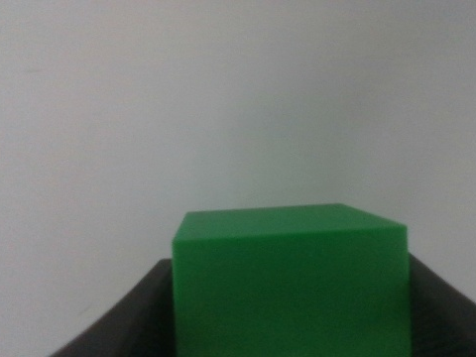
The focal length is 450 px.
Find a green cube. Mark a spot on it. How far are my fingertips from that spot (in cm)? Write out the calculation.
Where the fingertips would meet: pixel (289, 295), depth ≈ 11.9 cm
Green cube: pixel (291, 273), depth ≈ 10.3 cm
Ahead = object depth - fingertip depth = 10.3 - 11.9 = -1.6 cm
Right of the fingertips ≈ 0.0 cm
Down from the fingertips ≈ -1.0 cm
Distance = √(ahead² + right² + down²) = √((-1.6)² + 0.0² + (-1.0)²) = 1.9 cm
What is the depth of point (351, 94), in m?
0.181
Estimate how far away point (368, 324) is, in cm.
10.3
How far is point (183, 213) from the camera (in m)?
0.175
